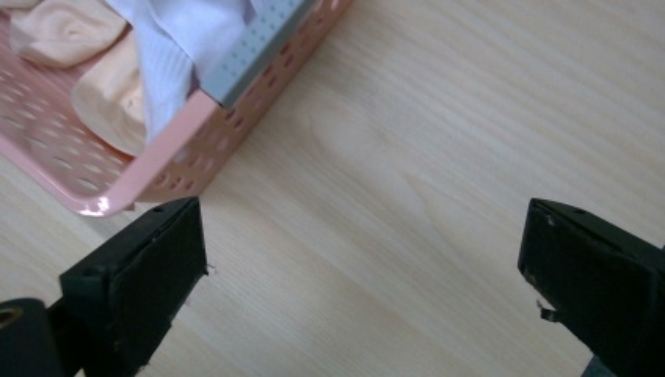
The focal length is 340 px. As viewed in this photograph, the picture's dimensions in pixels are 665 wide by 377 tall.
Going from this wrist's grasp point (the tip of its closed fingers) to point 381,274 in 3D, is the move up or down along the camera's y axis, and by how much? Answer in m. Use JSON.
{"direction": "down", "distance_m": 0.041}

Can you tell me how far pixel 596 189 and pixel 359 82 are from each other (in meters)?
0.155

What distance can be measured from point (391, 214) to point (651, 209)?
5.97 inches

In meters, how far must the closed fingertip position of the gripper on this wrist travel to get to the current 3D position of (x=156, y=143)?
0.081

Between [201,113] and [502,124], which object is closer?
[201,113]

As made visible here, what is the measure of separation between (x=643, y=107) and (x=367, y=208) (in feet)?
0.584

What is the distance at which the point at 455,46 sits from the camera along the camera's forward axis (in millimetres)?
214

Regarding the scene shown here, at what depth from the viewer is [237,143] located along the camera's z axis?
20.4 cm

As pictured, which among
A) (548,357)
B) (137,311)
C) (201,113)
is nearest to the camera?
(137,311)

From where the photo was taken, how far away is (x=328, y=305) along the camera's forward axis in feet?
0.652

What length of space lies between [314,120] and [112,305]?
0.170m

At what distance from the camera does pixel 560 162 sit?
203mm

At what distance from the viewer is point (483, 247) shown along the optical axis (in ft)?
0.653

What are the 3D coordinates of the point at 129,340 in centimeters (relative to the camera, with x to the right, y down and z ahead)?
(-3.6, 2.7, 6.1)

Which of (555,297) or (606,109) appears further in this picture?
(606,109)

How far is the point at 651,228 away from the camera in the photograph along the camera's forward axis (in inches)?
7.73

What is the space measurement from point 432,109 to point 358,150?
0.172 ft

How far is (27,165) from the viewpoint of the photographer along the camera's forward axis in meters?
0.130

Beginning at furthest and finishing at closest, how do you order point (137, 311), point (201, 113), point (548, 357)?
point (548, 357), point (201, 113), point (137, 311)

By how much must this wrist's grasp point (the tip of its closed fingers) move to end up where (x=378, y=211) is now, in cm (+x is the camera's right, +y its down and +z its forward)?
(1.9, 0.5, 9.1)

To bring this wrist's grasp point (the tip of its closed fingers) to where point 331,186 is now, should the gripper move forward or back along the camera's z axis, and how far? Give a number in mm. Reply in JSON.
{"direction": "forward", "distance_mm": 94}

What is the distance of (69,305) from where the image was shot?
0.055 meters

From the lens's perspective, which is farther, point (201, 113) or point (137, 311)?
point (201, 113)

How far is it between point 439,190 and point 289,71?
0.114 m

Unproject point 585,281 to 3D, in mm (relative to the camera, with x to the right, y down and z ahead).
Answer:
(53, 19, 70)

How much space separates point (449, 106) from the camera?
21.0cm

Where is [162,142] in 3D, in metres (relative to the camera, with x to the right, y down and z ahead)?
(-0.064, -0.018, 0.128)
